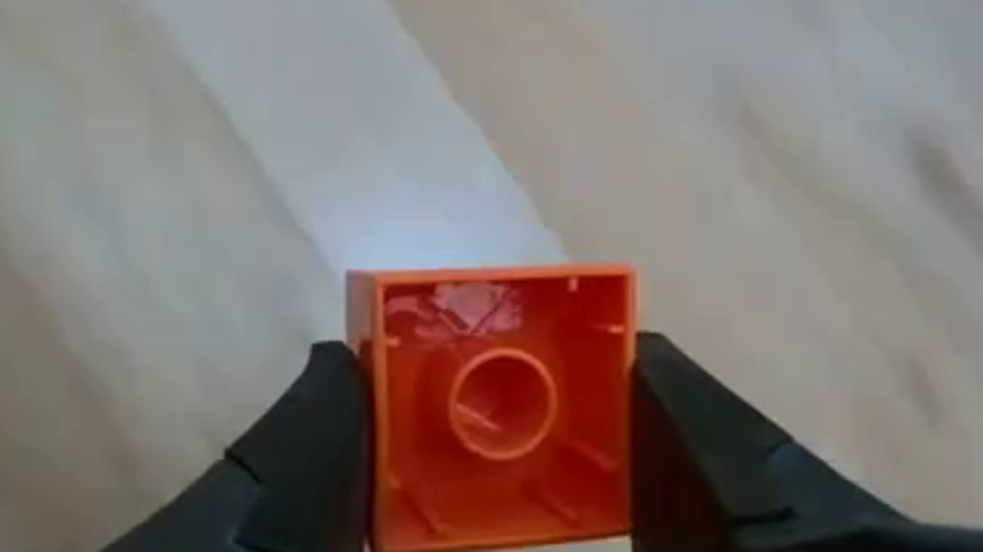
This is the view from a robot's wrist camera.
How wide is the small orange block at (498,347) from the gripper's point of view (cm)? It measures about 2.7 cm.
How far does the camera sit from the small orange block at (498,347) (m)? That's 0.096 m.
